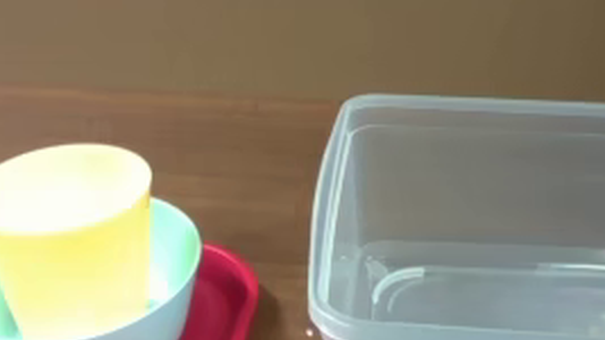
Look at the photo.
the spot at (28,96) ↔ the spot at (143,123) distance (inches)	4.7
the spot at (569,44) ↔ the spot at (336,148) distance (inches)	12.9
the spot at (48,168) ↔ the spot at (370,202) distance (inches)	6.5
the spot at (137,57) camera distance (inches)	25.0
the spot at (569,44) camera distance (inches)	22.4
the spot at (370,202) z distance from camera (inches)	15.8
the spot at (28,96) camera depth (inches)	25.0
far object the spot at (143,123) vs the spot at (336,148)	spot at (143,123)
